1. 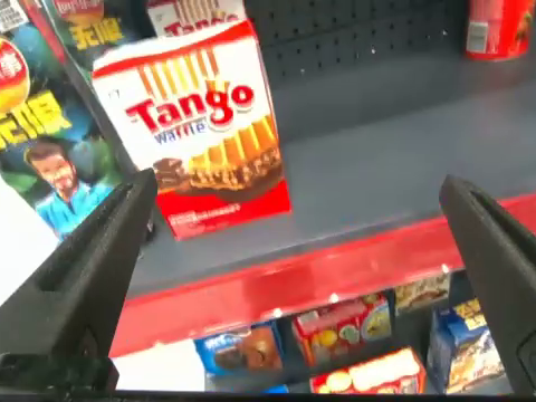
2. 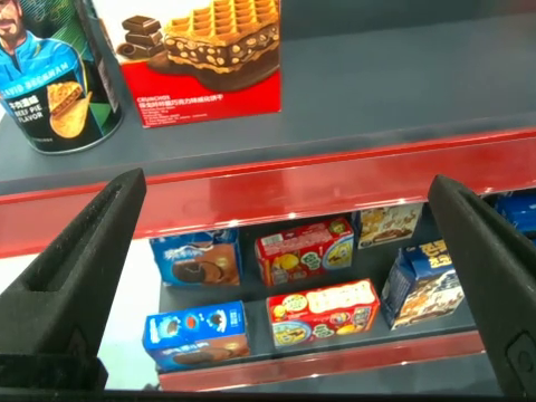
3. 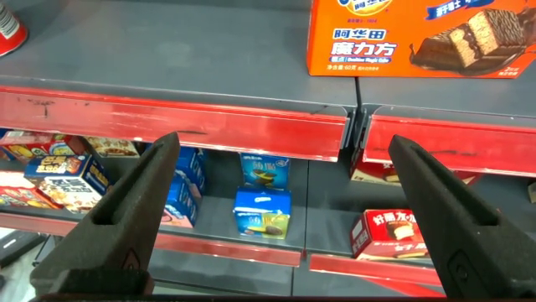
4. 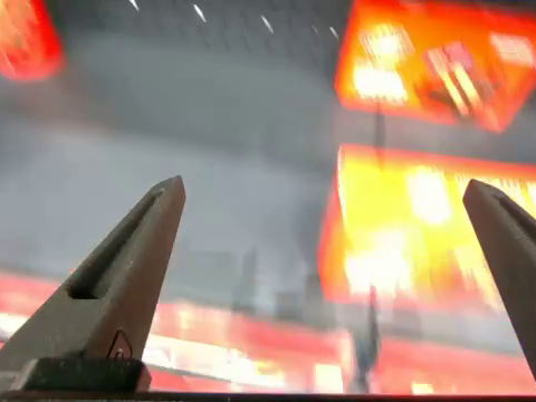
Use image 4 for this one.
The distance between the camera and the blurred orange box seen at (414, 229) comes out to 22.6 cm.
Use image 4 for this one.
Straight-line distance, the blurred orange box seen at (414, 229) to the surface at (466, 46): 23.2 cm.
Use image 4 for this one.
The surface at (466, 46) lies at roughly 34.3 cm from the camera.
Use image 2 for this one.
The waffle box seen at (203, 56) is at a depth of 21.6 cm.
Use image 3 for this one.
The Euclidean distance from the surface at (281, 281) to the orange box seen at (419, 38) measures 73.8 cm.
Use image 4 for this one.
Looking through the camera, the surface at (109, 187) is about 33.1 cm away.
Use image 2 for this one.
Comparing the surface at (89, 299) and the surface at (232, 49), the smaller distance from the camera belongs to the surface at (89, 299).
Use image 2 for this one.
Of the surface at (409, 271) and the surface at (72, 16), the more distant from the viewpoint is the surface at (409, 271).
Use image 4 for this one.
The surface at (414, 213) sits 22.8 cm from the camera.
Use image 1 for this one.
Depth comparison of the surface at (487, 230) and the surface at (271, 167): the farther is the surface at (271, 167).
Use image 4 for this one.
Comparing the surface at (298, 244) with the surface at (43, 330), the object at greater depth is the surface at (298, 244).
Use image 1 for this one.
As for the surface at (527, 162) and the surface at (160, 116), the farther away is the surface at (527, 162).
